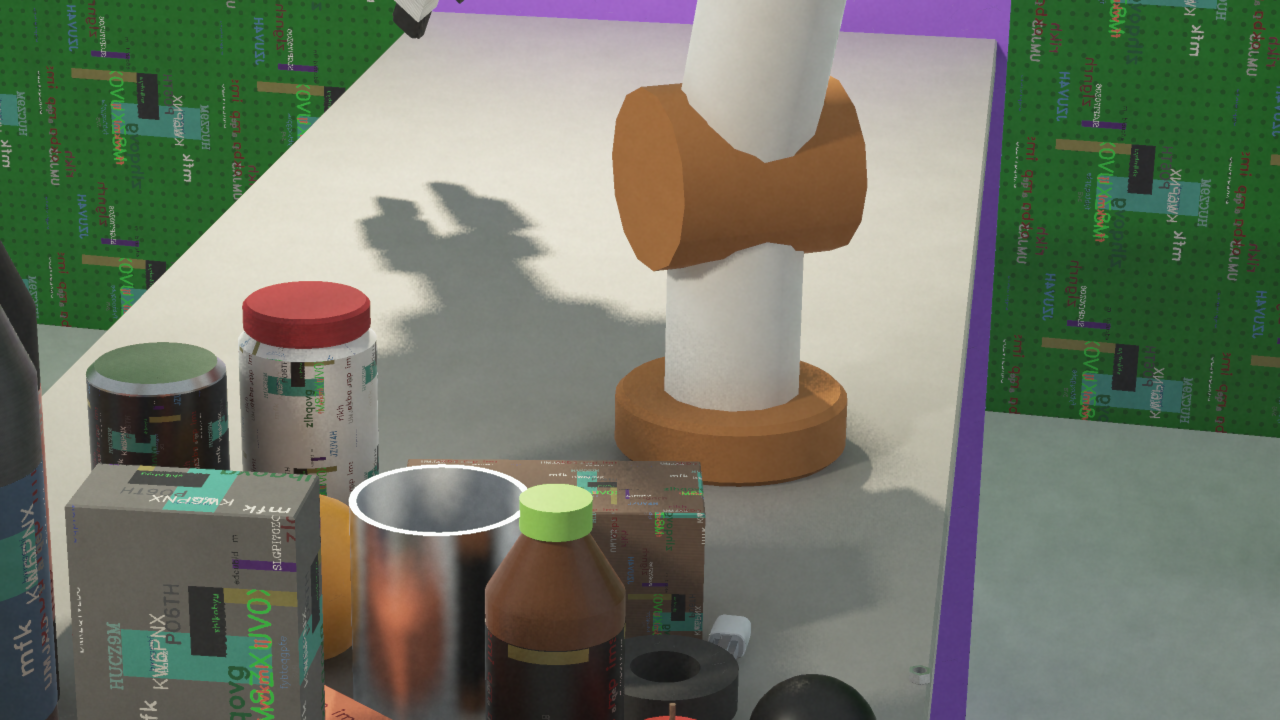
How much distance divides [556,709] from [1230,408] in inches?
106.73

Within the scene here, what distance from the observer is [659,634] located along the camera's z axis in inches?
50.92

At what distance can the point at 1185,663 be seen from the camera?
3050 millimetres

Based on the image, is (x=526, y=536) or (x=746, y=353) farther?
(x=746, y=353)

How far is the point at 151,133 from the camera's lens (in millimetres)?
3909

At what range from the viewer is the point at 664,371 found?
1.556 meters

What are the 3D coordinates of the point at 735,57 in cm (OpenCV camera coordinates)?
(4.9, -15.5, 140.9)

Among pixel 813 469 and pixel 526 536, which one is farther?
pixel 813 469

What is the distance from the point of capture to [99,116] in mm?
3918

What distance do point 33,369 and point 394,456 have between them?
1.429 feet

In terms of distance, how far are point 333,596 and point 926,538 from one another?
0.343m

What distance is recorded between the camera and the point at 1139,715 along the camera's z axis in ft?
9.613

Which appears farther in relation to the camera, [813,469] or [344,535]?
[813,469]

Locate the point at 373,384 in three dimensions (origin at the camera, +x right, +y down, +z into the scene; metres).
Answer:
(-0.130, 0.012, 1.334)

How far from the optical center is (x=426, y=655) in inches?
46.63

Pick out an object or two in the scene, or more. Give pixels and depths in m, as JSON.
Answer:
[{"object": "mug", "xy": [426, 586], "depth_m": 1.173}, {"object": "jar", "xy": [309, 384], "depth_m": 1.307}]

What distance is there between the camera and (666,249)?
4.784 feet

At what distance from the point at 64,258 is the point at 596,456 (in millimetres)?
2618
